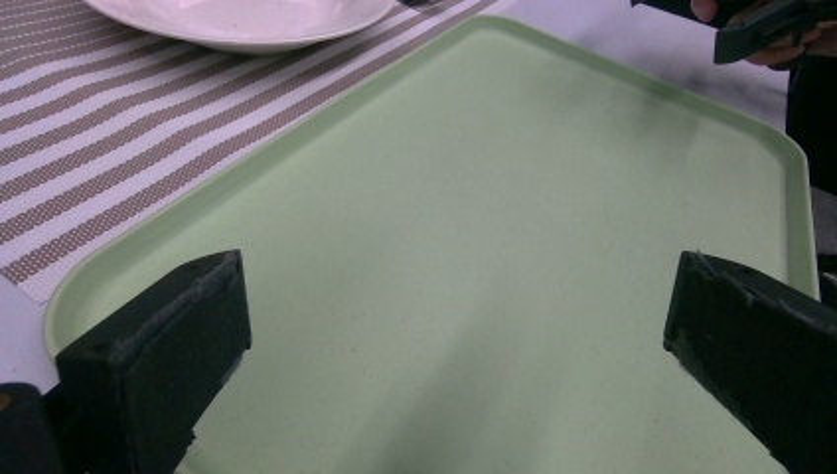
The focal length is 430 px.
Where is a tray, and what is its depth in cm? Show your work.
Pixel: (462, 222)
Edge pixels: (109, 245), (812, 245)
Size in the image = 812 - 109 = 703 px
Physical size ≈ 34.5 cm
Depth = focal length · physical size / size in the image = 430 · 34.5 / 703 = 21.1 cm
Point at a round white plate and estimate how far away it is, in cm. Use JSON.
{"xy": [257, 26], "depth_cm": 30.8}
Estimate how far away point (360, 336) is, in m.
0.171
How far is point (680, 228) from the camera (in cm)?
24.3
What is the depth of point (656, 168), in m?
0.276
